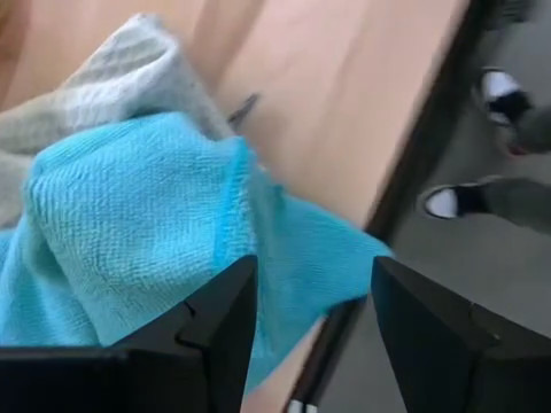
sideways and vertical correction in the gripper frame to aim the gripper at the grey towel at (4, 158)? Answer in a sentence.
The alignment correction needed for the grey towel at (4, 158) in the gripper's frame is 13.2 centimeters to the left and 2.2 centimeters up.

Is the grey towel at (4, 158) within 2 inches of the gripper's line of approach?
No

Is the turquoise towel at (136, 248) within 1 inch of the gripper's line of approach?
No

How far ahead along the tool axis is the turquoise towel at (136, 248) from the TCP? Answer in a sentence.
In the pointing direction, the distance still to close between the jaws and the turquoise towel at (136, 248) is 1.4 centimeters.

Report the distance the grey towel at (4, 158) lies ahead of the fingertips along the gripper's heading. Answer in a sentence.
In the gripper's forward direction, the gap from the tips to the grey towel at (4, 158) measures 5.8 centimeters.

